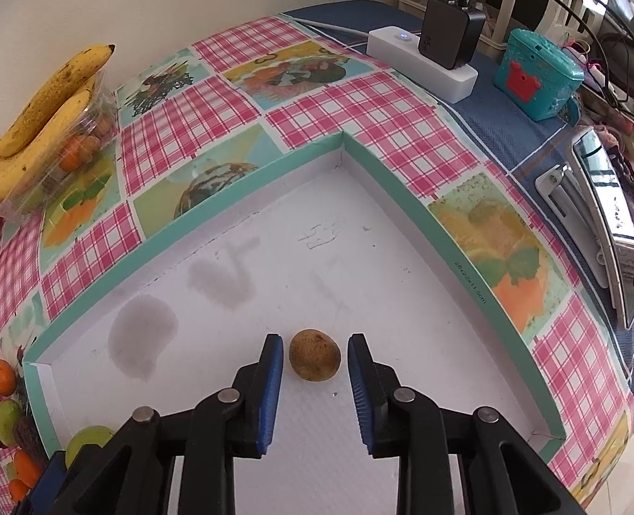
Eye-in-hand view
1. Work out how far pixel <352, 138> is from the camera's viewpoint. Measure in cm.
Around 14.9 cm.
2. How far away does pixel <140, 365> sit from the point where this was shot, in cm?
Around 13.5 cm.
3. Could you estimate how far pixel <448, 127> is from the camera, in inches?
Around 7.4 in.
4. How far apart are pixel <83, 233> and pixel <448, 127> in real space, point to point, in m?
Around 0.298 m.
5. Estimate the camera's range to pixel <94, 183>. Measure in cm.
Around 18.7 cm.
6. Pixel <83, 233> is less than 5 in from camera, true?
No.
